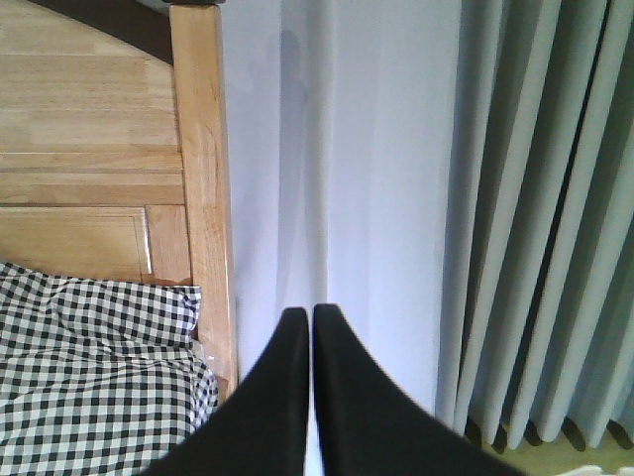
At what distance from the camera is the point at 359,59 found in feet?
2.640

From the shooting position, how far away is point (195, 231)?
784 millimetres

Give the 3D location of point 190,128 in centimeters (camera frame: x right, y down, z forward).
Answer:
(-17.0, -12.9, 72.5)

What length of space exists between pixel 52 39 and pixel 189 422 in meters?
0.557

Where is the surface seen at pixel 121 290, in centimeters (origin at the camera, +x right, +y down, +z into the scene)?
(-29.9, 12.0, 80.0)

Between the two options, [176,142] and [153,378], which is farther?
[176,142]

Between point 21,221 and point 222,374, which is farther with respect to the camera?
point 222,374

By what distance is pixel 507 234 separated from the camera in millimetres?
1024

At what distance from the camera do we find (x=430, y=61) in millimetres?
821

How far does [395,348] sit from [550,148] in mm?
492

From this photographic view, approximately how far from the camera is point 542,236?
3.337 feet

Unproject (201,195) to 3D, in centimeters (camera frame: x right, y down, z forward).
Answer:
(-16.2, -3.1, 76.2)

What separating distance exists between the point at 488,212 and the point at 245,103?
53.7 cm

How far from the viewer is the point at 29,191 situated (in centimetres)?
76.5

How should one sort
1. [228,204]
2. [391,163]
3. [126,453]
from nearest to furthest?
[126,453] → [228,204] → [391,163]

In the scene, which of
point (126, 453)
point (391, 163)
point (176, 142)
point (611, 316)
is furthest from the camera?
point (611, 316)

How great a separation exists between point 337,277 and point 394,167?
0.222 meters

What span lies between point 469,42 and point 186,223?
0.589 m

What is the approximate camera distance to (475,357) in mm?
1129

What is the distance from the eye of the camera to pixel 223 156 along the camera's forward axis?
29.39 inches

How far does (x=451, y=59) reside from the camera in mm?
815

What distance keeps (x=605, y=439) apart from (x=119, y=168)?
1.369 m

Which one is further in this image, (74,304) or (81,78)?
(74,304)
